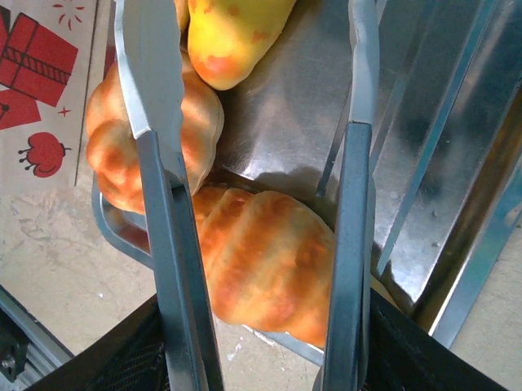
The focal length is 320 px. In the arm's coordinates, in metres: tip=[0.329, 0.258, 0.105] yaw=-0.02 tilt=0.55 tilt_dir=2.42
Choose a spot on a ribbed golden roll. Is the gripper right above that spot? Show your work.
Ribbed golden roll: pixel (261, 261)
Spot straight below the gripper: (326, 241)
Gap right in the picture ≈ -0.026 m
Gap up in the picture ≈ -0.009 m
Picture right, in the arm's axes = (cos(yaw), sin(yaw)) = (cos(-0.02), sin(-0.02)) = (1.000, -0.020)
Picture up, in the arm's axes = (-sin(yaw), cos(yaw)) = (0.020, 1.000)
Move = gap right × picture right + gap up × picture up = -0.026 × (1.000, -0.020) + (-0.009) × (0.020, 1.000) = (-0.026, -0.008) m
Target = tip + move = (0.329, 0.258) + (-0.026, -0.008) = (0.303, 0.250) m
Distance to move = √((-0.026)² + (-0.008)²) = 0.027 m
Lined up (within 0.02 m)? 0.027 ≥ 0.02, so no
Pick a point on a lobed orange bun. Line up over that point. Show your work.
Lobed orange bun: pixel (106, 138)
Spot straight below the gripper: (326, 241)
Gap right in the picture ≈ -0.141 m
Gap up in the picture ≈ 0.053 m
Picture right, in the arm's axes = (cos(yaw), sin(yaw)) = (cos(-0.02), sin(-0.02)) = (1.000, -0.020)
Picture up, in the arm's axes = (-sin(yaw), cos(yaw)) = (0.020, 1.000)
Move = gap right × picture right + gap up × picture up = -0.141 × (1.000, -0.020) + 0.053 × (0.020, 1.000) = (-0.140, 0.056) m
Target = tip + move = (0.329, 0.258) + (-0.140, 0.056) = (0.189, 0.314) m
Distance to move = √((-0.140)² + 0.056²) = 0.151 m
Lined up to begin with (within 0.02 m)? 0.151 ≥ 0.02, so no
